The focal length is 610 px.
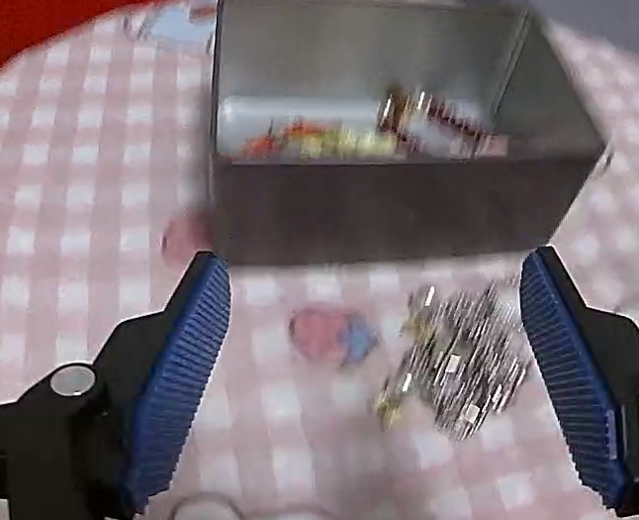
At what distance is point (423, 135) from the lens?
0.931 ft

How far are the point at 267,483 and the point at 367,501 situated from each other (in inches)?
1.27

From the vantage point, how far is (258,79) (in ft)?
0.885

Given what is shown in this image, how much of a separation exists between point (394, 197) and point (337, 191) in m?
0.020

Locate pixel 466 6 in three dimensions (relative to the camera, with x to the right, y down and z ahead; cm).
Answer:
(6.4, -11.0, 24.6)

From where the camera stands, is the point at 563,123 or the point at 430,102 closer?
the point at 563,123

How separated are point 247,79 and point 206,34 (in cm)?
6.4

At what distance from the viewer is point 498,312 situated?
23.6 cm

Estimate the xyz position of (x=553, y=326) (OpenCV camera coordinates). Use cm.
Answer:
(3.8, 1.2, 9.7)

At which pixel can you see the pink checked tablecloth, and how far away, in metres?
[55,169], 0.249 metres

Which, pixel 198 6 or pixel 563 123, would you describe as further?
pixel 198 6

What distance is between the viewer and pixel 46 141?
25.7 centimetres

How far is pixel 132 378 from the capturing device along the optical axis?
0.279 feet

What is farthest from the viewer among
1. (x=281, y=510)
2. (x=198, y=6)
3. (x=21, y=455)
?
(x=198, y=6)

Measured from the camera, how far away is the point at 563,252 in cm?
25.6

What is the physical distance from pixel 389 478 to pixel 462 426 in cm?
3.3

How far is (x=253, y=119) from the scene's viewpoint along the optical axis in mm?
279

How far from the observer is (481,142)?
0.934ft
